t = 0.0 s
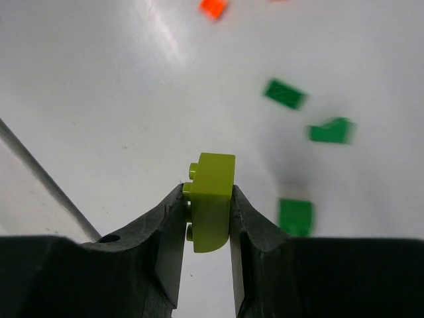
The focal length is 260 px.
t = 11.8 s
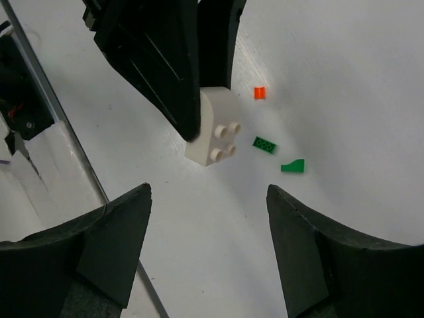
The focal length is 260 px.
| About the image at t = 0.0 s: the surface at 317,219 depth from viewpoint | 266 mm |
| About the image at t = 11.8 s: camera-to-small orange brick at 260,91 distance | 384 mm |
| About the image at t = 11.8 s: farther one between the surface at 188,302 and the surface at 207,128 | The surface at 188,302 |
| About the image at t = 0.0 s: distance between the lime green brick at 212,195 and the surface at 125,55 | 175 mm |
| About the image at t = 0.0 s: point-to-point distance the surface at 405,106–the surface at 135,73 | 231 mm |
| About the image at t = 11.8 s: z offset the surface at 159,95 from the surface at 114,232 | 70 mm |
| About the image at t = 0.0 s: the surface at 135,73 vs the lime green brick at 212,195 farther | The surface at 135,73 |
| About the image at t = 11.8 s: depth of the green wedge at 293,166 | 368 mm |
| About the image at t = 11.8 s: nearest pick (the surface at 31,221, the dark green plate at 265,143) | The dark green plate at 265,143 |
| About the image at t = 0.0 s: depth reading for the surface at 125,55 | 231 mm |
